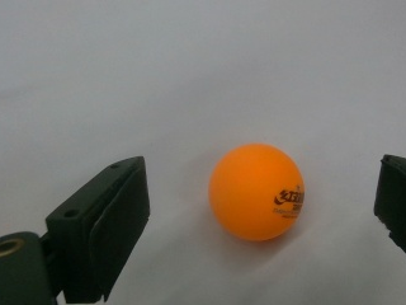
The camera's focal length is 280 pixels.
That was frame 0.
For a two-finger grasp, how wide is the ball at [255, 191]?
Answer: 3.7cm
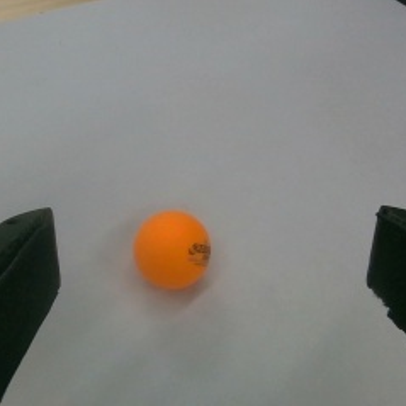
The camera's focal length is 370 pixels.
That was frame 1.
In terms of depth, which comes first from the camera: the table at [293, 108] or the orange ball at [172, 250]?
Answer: the orange ball
